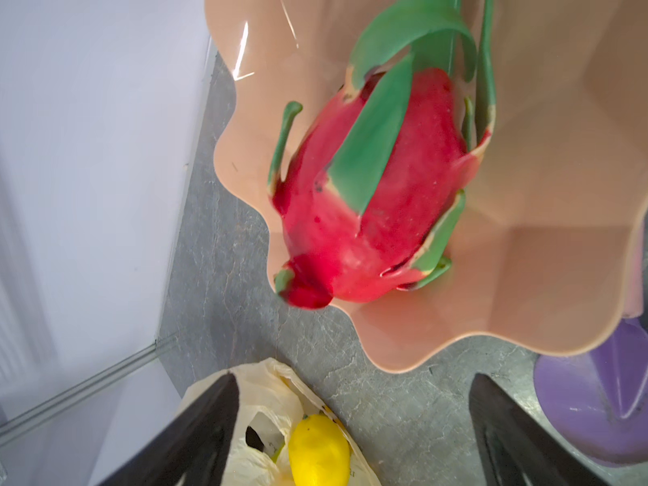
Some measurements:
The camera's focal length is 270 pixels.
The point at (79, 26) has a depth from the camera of 25 cm.
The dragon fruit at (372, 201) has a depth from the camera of 11 cm.
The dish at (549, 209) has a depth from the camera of 11 cm.
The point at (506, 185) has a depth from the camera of 13 cm.
